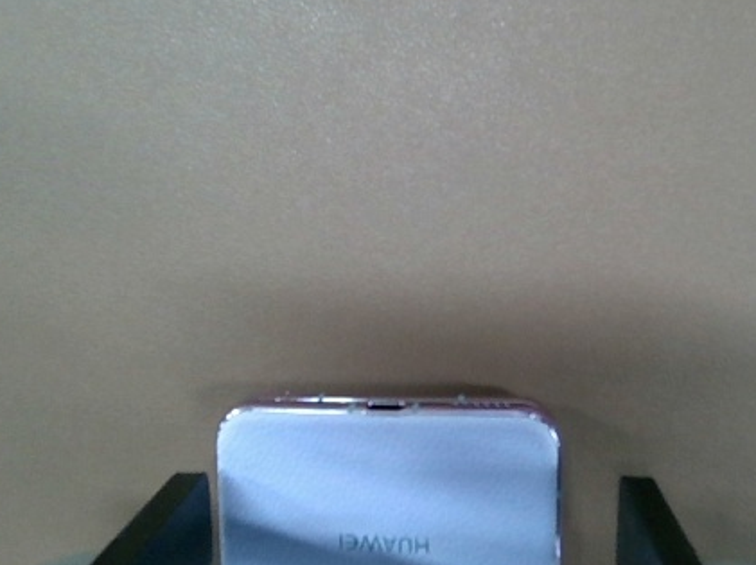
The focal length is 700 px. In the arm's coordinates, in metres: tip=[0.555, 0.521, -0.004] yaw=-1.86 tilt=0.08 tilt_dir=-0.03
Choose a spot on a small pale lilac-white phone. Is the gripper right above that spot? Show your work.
Small pale lilac-white phone: pixel (390, 544)
Spot straight below the gripper: (420, 494)
Offset right in the image ≈ -0.004 m
Offset up in the image ≈ -0.002 m
Image right, in the arm's axes = (cos(yaw), sin(yaw)) = (cos(-1.86), sin(-1.86)) = (-0.285, -0.958)
Image up, in the arm's axes = (-sin(yaw), cos(yaw)) = (0.958, -0.285)
Move = offset right × image right + offset up × image up = -0.004 × (-0.285, -0.958) + (-0.002) × (0.958, -0.285) = (-0.001, 0.004) m
Goal = tip + move = (0.555, 0.521) + (-0.001, 0.004) = (0.554, 0.525) m
Length of the move = √((-0.001)² + 0.004²) = 0.004 m
Lined up (within 0.02 m)? 0.004 < 0.02, so yes
